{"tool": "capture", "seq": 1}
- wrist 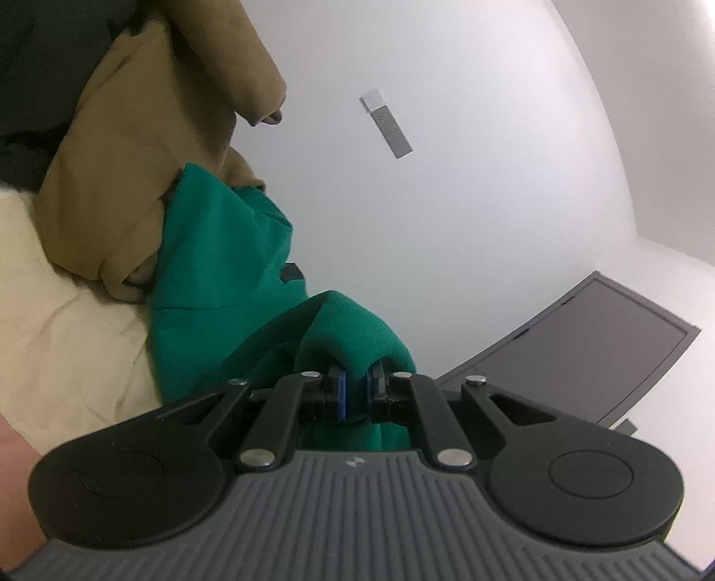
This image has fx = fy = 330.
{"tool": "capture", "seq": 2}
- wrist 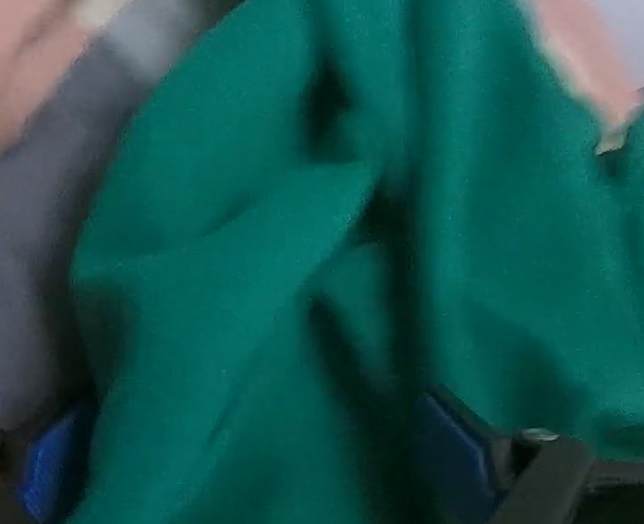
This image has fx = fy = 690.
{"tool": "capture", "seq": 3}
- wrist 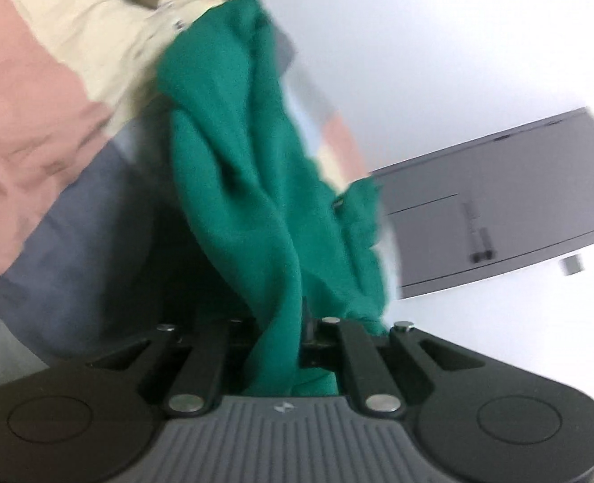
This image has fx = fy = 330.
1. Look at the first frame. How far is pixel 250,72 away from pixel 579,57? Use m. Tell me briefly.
Best guess: 2.28 m.
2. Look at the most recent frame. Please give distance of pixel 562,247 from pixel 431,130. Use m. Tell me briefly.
Roughly 0.92 m.
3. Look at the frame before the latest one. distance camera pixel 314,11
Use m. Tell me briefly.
0.20 m, roughly.
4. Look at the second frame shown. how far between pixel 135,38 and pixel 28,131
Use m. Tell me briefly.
Looks like 0.06 m.
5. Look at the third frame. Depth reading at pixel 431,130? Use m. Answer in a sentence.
Its depth is about 1.62 m.
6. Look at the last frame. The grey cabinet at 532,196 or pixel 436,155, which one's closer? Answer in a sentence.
The grey cabinet at 532,196 is closest.
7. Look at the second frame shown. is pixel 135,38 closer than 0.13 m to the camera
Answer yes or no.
No.
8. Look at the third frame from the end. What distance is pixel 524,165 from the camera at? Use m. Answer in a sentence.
The depth is 1.69 m.
